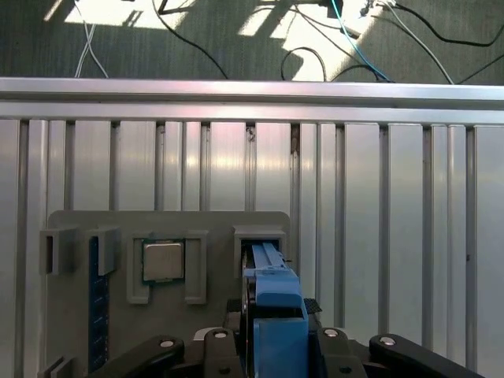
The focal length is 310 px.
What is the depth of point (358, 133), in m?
0.281
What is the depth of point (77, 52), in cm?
111.5
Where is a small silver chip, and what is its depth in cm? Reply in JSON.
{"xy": [163, 256], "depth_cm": 25.5}
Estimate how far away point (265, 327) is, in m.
0.119
